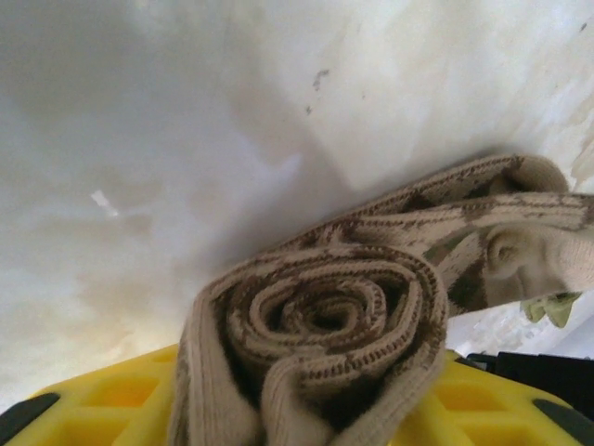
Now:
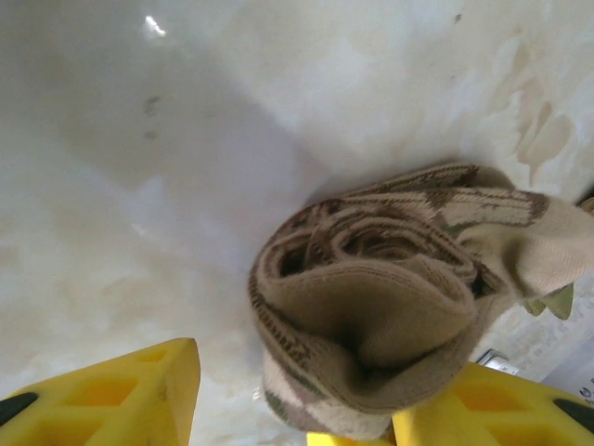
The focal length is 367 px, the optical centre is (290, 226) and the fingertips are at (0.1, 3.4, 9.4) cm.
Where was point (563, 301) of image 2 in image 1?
[566, 311]
